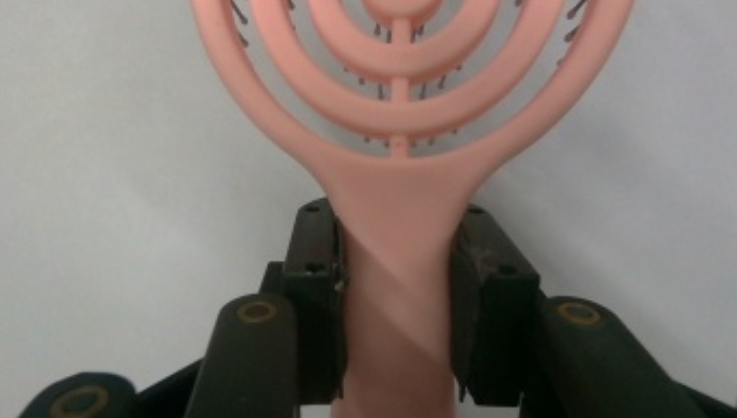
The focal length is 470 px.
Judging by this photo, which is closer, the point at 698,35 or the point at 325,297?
the point at 325,297

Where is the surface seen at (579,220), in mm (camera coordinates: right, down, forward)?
(67, 4, 154)

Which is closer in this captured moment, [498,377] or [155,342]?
[498,377]

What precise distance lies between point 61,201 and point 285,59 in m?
0.110

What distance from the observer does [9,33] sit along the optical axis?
16.1 centimetres

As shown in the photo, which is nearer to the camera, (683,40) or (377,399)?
(377,399)

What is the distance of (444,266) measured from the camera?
0.284 feet

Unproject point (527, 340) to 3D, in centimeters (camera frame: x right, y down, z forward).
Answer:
(2.4, 2.0, 7.4)

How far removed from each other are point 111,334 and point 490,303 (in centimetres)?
12.2

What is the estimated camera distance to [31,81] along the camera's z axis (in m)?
0.158

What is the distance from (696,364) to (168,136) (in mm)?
181

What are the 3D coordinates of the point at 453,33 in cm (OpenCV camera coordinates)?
(1.4, -2.9, 8.0)

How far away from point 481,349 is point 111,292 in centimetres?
12.1

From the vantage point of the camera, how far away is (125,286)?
145 mm

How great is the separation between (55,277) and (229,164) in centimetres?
6.6

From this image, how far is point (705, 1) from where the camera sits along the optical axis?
0.566 ft

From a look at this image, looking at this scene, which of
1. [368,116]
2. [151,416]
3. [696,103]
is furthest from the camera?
[696,103]

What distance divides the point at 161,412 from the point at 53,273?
0.110 meters

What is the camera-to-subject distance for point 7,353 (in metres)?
0.139

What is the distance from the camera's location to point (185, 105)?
0.158m

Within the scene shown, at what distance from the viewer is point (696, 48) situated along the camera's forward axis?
168mm

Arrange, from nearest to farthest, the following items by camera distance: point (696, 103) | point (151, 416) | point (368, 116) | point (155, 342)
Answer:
point (151, 416) → point (368, 116) → point (155, 342) → point (696, 103)

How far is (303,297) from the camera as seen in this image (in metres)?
0.073
